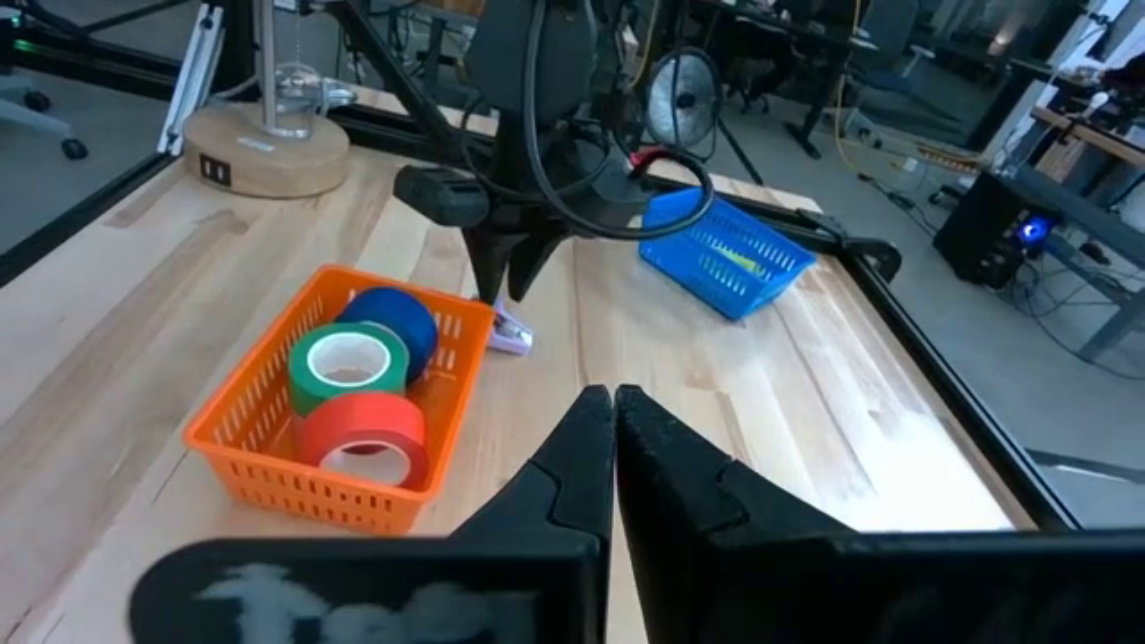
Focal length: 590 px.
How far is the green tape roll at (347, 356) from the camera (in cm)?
30.0
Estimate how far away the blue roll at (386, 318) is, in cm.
35.6
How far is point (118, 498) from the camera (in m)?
0.274
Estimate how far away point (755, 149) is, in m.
3.846
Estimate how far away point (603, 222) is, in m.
0.356
